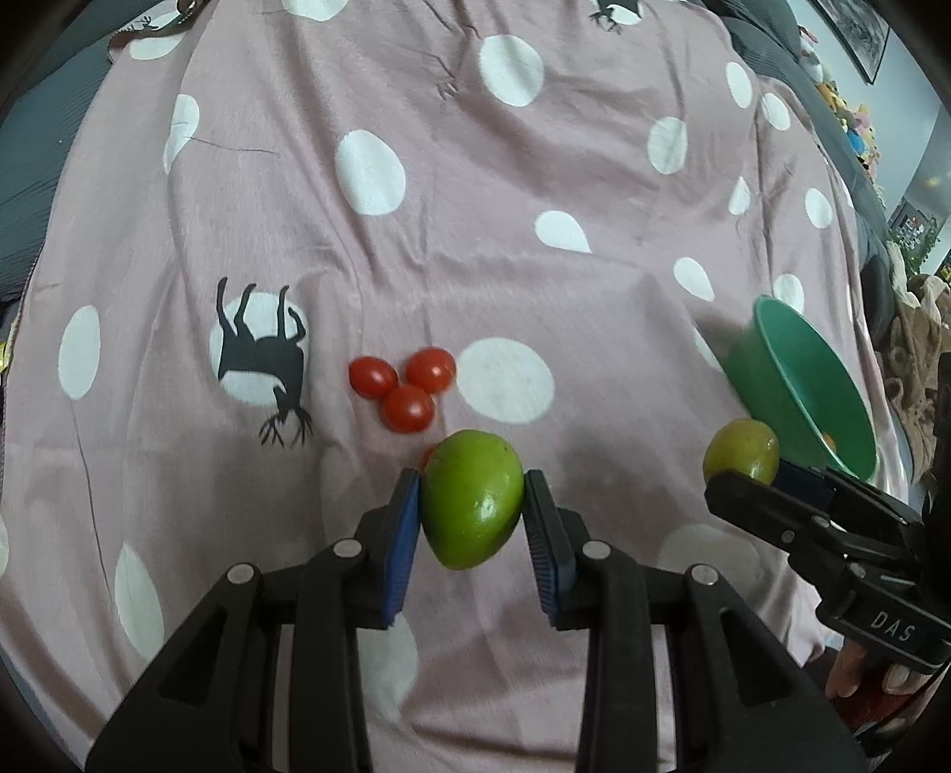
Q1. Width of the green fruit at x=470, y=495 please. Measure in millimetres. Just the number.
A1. 31

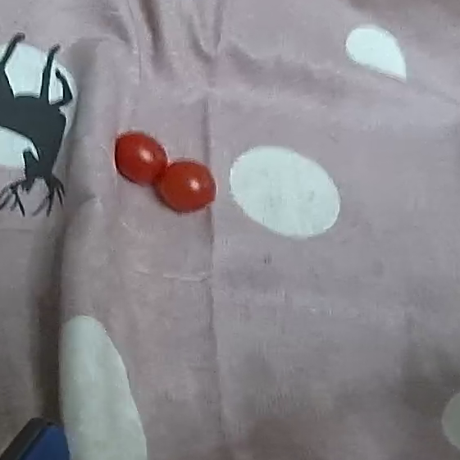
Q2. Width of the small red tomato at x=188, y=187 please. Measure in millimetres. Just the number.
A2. 28

